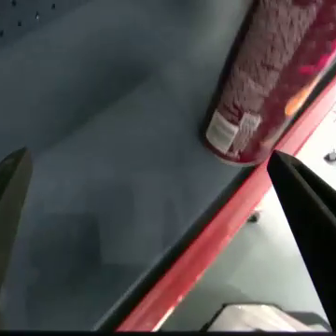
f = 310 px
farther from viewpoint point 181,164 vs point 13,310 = point 181,164
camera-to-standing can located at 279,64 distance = 8 in
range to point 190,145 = 11 in
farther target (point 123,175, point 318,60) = point 123,175
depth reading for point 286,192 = 5 in
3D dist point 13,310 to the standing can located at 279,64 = 9 in
